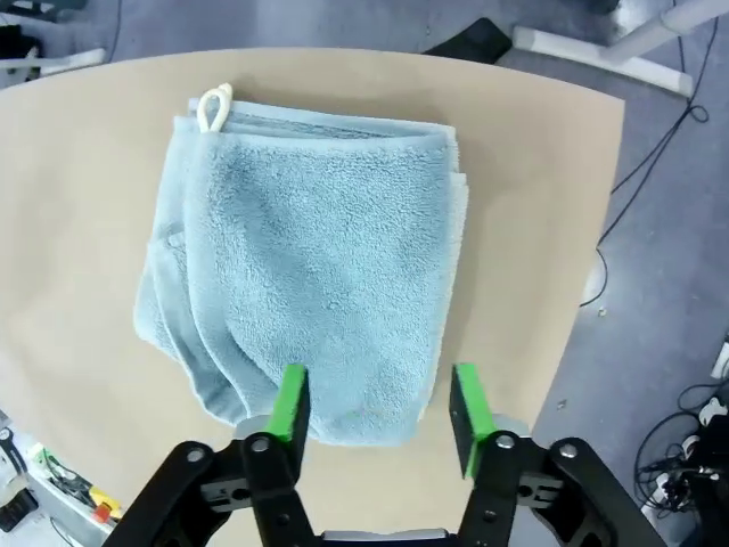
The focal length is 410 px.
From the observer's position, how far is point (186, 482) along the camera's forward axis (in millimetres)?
87

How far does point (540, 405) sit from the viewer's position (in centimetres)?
26.3

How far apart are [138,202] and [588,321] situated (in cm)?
119.9

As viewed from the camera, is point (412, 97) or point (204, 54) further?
point (204, 54)

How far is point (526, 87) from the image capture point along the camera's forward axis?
0.664ft

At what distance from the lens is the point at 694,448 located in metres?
1.063

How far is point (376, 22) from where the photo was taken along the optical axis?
3.166ft

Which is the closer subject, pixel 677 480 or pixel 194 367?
pixel 194 367

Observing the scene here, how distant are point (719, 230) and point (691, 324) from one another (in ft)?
1.011

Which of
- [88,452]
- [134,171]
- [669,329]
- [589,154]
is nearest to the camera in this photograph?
[589,154]

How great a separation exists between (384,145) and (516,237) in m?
0.097

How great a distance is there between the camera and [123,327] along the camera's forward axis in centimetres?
34.9

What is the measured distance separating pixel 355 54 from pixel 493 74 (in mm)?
82

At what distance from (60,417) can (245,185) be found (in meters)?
0.530

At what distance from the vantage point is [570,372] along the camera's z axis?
1.182 m

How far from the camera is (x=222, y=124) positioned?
23.3 centimetres

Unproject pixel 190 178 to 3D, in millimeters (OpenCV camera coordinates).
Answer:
(-101, -60, 218)

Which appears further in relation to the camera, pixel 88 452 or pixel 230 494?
pixel 88 452

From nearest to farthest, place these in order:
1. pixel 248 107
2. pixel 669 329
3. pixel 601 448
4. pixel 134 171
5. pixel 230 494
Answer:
1. pixel 230 494
2. pixel 248 107
3. pixel 134 171
4. pixel 669 329
5. pixel 601 448

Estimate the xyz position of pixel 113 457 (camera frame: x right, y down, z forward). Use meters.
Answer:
(-0.345, 0.238, 0.454)

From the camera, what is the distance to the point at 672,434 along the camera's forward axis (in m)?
1.136

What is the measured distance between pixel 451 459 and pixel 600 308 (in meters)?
1.017

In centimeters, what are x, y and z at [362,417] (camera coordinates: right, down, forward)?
(-0.2, 8.5, 25.0)
